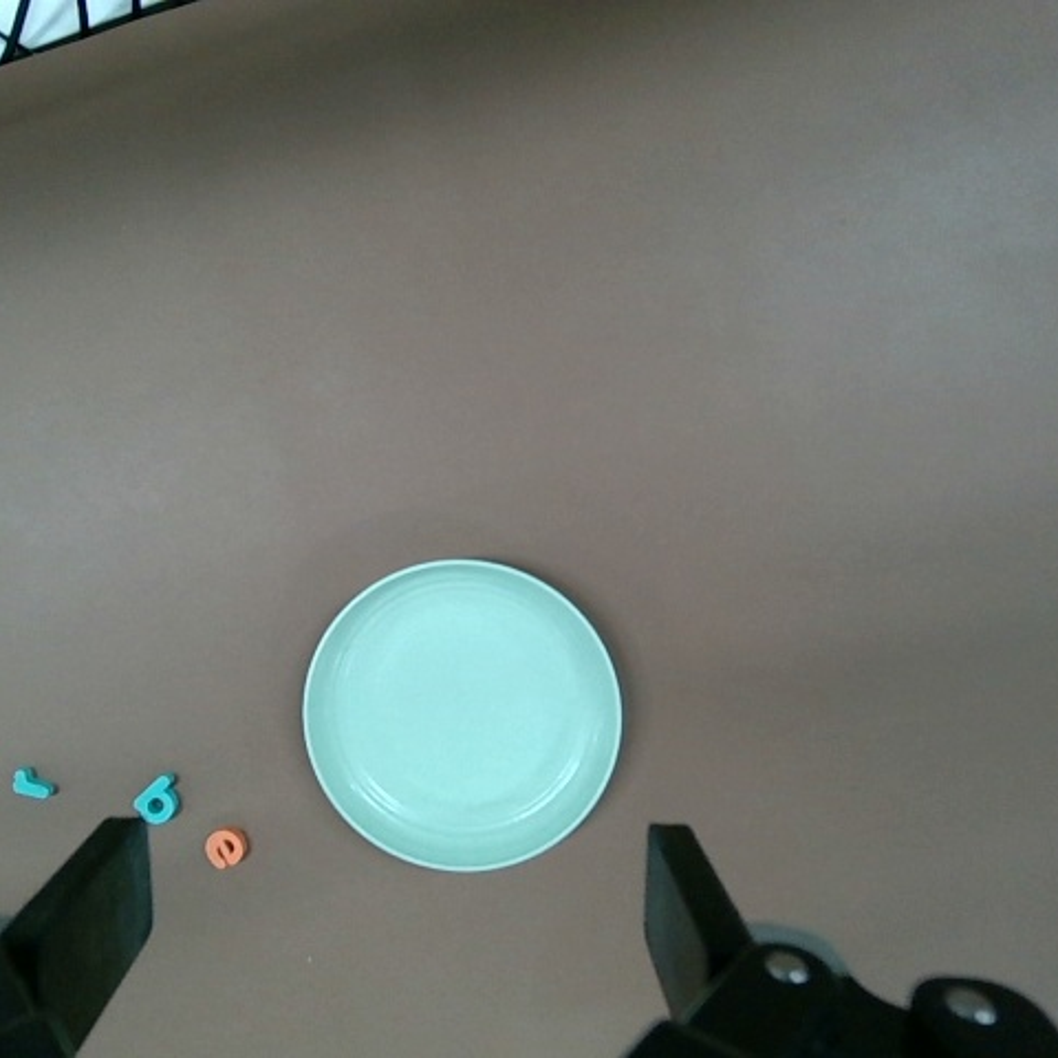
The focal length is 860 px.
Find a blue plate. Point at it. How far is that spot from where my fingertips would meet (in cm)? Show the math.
Where the fingertips would meet: pixel (405, 843), depth ~ 16.4 cm
Blue plate: pixel (463, 706), depth ~ 54.9 cm
Forward = object depth - fingertip depth = 54.9 - 16.4 = 38.5 cm
Right of the fingertips ~ 1.2 cm
Down from the fingertips ~ 5.2 cm
Straight-line distance = sqrt(forward**2 + right**2 + down**2) = sqrt(38.5**2 + 1.2**2 + 5.2**2) = 38.9 cm
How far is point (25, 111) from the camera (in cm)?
54.7
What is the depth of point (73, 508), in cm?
56.3
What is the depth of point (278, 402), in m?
0.548
